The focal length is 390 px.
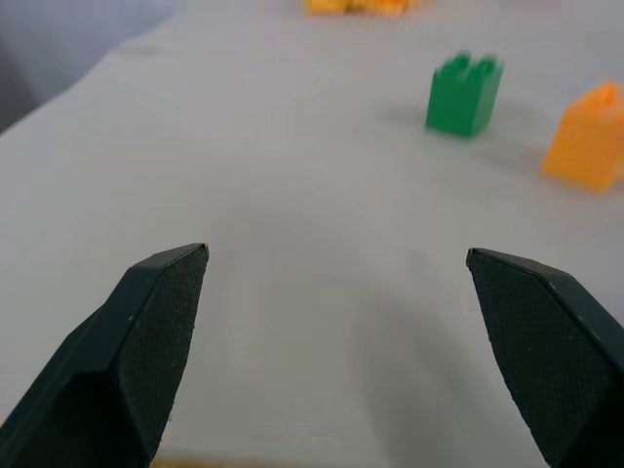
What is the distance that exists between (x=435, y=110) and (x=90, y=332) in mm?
228

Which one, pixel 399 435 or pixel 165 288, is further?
pixel 399 435

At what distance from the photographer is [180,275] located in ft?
0.27

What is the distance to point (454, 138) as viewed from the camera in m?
0.23

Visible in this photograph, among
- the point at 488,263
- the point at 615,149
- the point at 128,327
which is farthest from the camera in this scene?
the point at 615,149

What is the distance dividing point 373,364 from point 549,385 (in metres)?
0.06

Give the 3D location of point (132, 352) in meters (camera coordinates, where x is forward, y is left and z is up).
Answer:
(0.061, 0.029, -0.019)

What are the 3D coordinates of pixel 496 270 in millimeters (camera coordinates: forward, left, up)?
(88, -42, -8)

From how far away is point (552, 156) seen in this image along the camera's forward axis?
19.3cm

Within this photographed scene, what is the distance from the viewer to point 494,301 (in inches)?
3.50

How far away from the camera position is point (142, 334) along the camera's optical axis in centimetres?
6.4

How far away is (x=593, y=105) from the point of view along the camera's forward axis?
0.18m

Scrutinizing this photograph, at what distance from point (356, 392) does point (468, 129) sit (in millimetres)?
175

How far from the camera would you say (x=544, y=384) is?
7.0cm

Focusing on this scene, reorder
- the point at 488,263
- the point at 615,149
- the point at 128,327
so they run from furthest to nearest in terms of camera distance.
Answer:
the point at 615,149, the point at 488,263, the point at 128,327

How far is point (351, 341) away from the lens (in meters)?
0.13

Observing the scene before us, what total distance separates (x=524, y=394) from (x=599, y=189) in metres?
0.15

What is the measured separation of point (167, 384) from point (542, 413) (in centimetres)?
7.0

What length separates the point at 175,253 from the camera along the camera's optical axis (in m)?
0.09

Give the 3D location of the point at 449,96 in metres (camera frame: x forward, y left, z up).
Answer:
(0.227, -0.082, 0.083)

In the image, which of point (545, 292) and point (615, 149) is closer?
point (545, 292)

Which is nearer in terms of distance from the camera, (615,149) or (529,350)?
(529,350)

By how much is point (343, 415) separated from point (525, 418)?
53 mm
